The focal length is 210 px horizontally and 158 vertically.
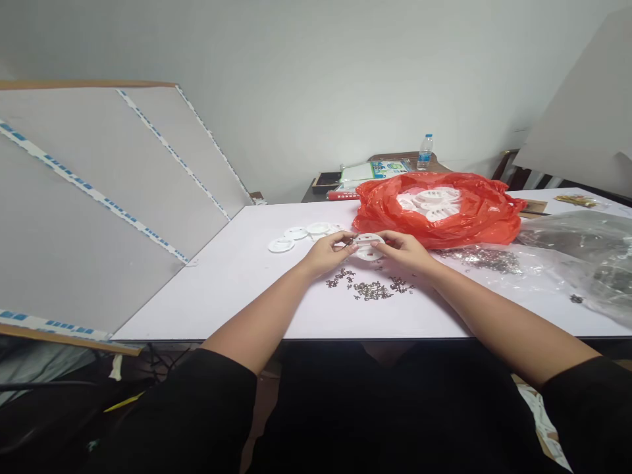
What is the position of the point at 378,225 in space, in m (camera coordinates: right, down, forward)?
(0.154, -0.039, 0.496)

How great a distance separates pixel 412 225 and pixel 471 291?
17.3cm

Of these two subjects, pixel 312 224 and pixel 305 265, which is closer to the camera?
pixel 305 265

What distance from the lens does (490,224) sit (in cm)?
38.0

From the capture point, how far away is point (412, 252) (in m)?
0.329

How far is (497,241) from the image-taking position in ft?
1.279

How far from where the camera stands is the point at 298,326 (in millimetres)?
351

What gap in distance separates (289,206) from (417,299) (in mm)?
578

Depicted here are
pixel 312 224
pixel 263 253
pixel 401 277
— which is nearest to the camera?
pixel 401 277

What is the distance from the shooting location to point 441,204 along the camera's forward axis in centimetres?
48.6

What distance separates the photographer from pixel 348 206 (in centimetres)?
69.1

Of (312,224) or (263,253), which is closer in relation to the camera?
(263,253)

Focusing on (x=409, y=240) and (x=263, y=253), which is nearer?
(x=409, y=240)

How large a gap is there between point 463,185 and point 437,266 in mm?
462

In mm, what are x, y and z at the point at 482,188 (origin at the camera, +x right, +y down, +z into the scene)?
(440, -172, 493)

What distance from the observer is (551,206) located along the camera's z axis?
20.88 inches

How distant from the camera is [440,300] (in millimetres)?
339

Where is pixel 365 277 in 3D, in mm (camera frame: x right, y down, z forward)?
(103, 110, 418)

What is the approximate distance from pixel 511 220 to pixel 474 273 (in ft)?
0.613

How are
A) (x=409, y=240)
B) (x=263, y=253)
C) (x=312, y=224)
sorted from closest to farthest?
(x=409, y=240)
(x=263, y=253)
(x=312, y=224)

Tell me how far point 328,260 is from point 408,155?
4.292 ft

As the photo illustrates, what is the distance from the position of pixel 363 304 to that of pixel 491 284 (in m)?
0.246

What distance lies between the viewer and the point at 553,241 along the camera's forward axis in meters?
0.364
